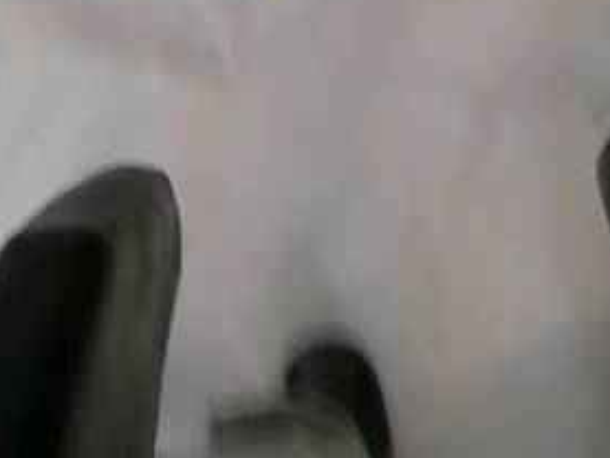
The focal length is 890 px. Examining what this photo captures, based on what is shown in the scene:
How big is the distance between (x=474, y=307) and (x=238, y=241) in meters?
0.17

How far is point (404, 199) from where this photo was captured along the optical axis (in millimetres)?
641

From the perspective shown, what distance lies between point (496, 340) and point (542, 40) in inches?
8.32

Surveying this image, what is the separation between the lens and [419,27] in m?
0.63

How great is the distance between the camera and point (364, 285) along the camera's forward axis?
0.65 m

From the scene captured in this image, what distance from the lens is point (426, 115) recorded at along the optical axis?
63.4cm

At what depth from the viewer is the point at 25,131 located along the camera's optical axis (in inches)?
26.52

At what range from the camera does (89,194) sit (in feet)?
0.29

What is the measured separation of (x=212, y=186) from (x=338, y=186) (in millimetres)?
93

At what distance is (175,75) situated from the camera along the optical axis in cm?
66.5

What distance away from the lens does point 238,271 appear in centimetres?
65.6

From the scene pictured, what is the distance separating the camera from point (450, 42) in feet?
2.06

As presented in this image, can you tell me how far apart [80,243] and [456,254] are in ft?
1.90

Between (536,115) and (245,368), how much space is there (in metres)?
0.27

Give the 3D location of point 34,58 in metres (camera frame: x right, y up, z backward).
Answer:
(-0.208, 0.131, -0.672)

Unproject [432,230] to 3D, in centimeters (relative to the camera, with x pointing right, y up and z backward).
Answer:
(8.9, 0.1, -63.9)

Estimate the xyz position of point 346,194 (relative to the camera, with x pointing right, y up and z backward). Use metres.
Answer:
(0.029, 0.026, -0.650)
